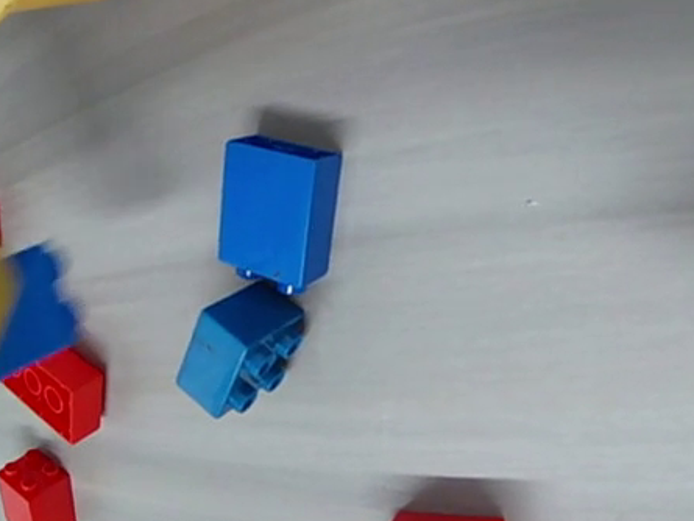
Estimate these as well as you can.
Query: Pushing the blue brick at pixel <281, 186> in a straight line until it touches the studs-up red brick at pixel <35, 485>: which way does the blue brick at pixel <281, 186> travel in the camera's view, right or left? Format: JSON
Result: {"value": "left"}
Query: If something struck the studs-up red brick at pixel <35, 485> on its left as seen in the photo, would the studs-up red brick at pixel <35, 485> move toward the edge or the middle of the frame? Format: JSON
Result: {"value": "the middle"}
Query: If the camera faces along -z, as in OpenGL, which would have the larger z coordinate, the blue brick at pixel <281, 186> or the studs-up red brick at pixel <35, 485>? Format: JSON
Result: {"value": "the blue brick"}
